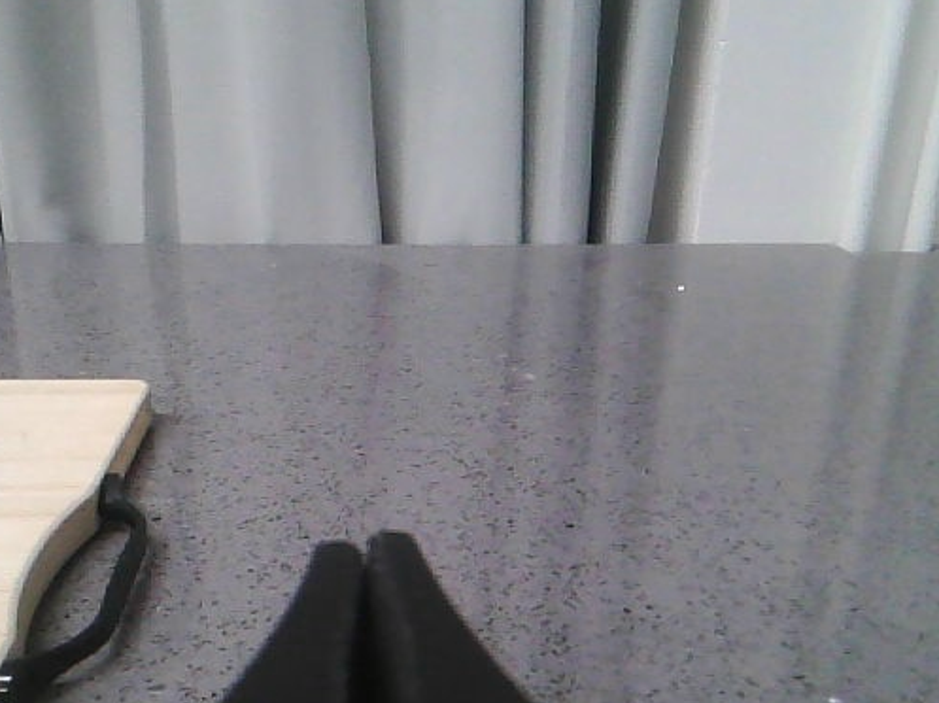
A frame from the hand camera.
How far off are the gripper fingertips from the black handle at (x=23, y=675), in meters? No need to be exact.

0.16m

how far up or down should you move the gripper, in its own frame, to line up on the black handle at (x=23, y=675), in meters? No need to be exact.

down by 0.09m

